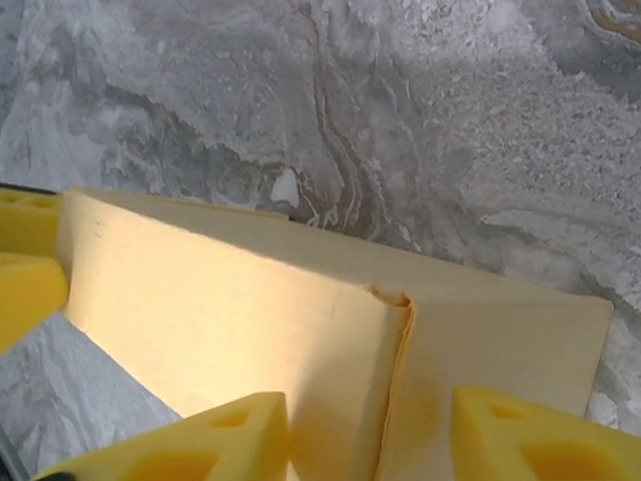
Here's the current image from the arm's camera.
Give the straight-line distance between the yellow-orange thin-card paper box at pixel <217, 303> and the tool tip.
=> Roughly 4.1 cm.
